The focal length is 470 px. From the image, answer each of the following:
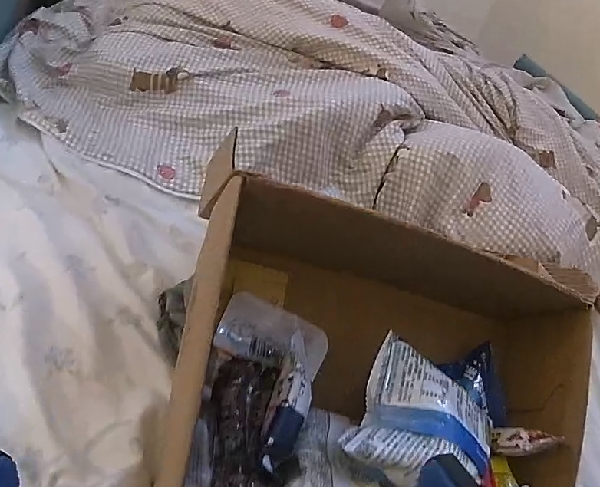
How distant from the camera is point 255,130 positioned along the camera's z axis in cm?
53.3

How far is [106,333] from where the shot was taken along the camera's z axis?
328 mm

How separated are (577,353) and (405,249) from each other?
0.167 m

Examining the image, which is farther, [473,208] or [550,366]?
[473,208]

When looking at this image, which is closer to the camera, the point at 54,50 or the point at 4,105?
the point at 4,105

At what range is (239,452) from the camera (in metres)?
0.231

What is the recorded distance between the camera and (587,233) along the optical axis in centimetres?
52.5

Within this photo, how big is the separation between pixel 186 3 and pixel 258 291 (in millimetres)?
497

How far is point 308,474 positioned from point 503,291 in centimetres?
19.3

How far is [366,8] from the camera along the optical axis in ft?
4.518

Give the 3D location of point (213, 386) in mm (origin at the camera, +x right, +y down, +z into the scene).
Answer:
(-49, 82, 260)

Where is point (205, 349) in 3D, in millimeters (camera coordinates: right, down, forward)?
(-42, 47, 203)

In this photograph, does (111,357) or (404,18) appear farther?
(404,18)

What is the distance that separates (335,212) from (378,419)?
0.402 ft

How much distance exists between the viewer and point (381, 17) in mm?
1305

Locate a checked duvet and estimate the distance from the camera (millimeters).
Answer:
(290, 82), 584 millimeters

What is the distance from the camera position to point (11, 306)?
1.003 feet

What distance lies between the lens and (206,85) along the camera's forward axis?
22.28 inches
